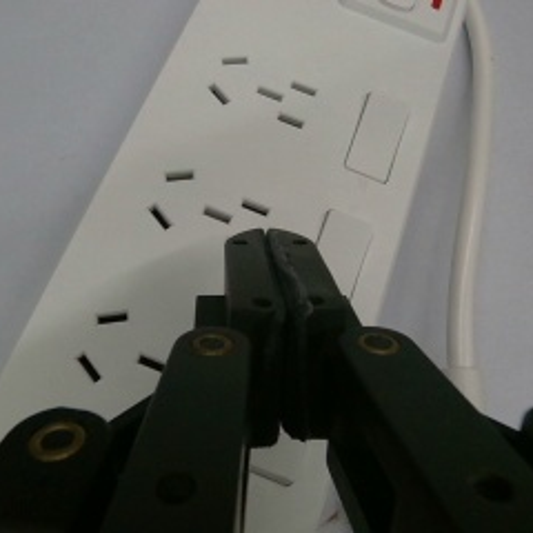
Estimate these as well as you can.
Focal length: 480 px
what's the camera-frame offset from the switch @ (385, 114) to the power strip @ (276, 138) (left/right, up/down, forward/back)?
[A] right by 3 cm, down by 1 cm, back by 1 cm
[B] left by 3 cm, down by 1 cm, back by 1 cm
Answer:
B
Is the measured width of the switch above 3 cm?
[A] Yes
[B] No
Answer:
B
